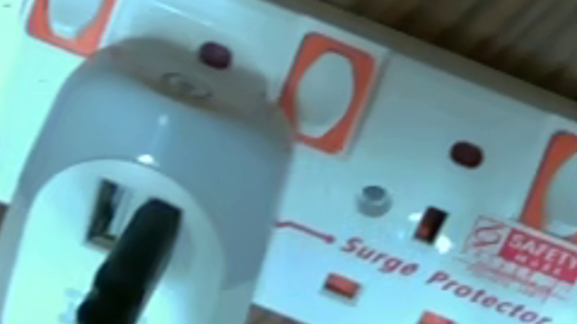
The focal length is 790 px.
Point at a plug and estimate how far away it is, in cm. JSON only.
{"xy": [160, 131], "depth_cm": 13.3}
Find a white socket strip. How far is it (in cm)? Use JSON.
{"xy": [515, 243], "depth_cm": 16.4}
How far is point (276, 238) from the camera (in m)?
0.173
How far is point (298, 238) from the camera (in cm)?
17.2
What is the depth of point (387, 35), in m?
0.169
